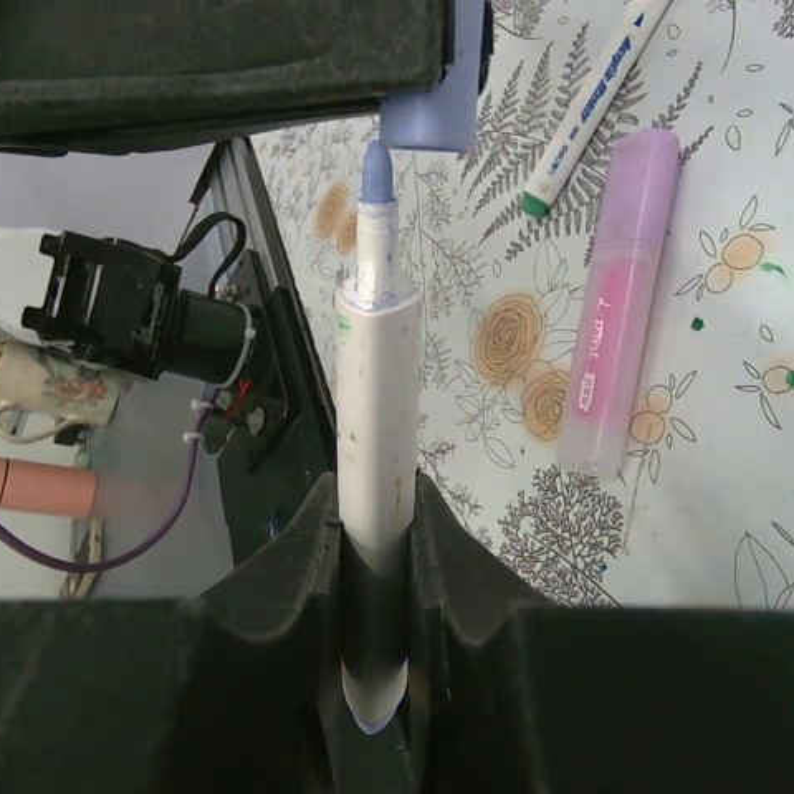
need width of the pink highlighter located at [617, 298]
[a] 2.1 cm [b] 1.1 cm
[a] 2.1 cm
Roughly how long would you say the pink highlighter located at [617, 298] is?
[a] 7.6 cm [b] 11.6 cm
[b] 11.6 cm
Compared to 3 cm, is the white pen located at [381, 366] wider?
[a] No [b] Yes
[a] No
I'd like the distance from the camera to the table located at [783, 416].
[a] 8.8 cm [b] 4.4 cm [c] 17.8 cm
[c] 17.8 cm
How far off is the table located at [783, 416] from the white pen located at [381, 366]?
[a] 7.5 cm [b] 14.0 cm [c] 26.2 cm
[b] 14.0 cm
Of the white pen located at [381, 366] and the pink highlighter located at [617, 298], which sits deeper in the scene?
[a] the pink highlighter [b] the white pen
[a] the pink highlighter
